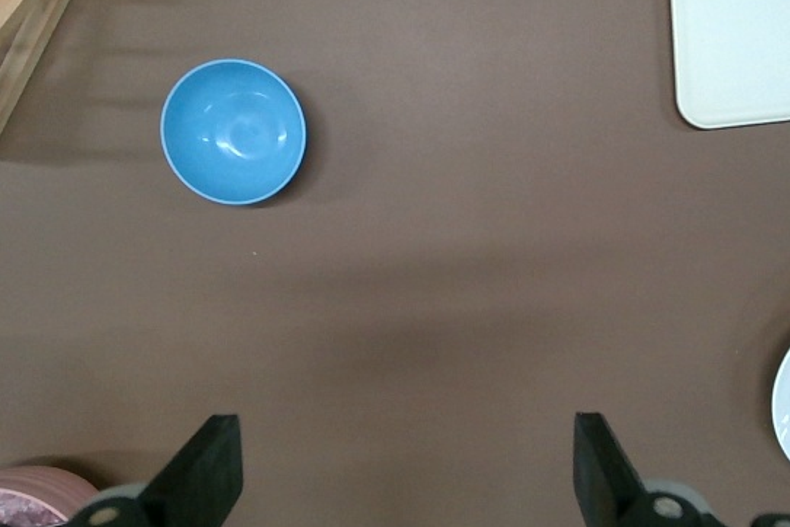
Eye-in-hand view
Edge to edge, the blue bowl spans 13.6 cm.
From the lens, the blue bowl is about 55.8 cm away.
